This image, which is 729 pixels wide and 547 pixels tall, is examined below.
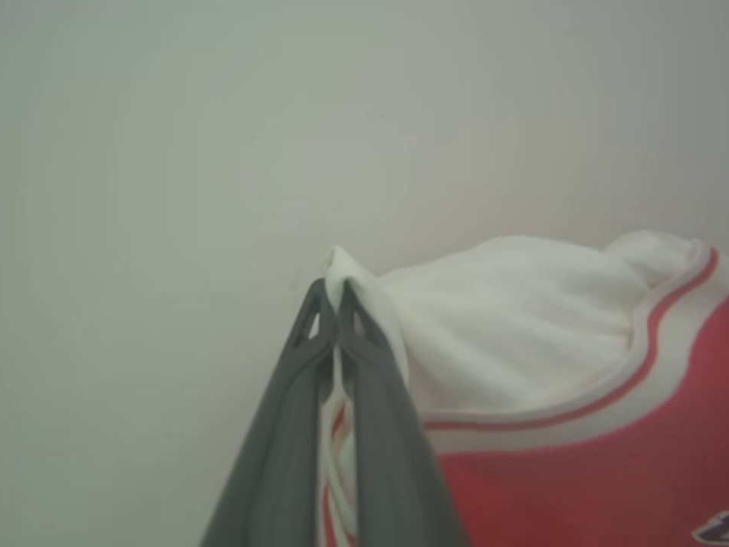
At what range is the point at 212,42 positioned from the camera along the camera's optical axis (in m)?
0.212

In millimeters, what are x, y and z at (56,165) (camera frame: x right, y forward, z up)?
(-191, 218, 67)

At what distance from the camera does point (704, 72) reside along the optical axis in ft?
0.835

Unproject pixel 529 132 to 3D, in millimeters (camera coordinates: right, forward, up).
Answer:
(108, 242, 92)

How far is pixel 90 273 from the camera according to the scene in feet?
0.786

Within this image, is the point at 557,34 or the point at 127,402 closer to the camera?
the point at 557,34

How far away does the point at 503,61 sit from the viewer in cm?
22.9

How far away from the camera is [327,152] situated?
0.763 ft

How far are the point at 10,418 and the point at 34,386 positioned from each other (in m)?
0.038

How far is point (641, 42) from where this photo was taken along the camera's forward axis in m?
0.237

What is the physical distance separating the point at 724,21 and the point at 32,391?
57.3 centimetres

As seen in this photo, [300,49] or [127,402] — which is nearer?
[300,49]

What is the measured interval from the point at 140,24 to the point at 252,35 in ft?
0.214

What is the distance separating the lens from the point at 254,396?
0.905 feet

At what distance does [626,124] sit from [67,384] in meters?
0.434

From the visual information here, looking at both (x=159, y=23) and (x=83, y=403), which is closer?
(x=159, y=23)

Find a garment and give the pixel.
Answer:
[667, 425]

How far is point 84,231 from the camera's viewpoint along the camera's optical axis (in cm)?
23.1
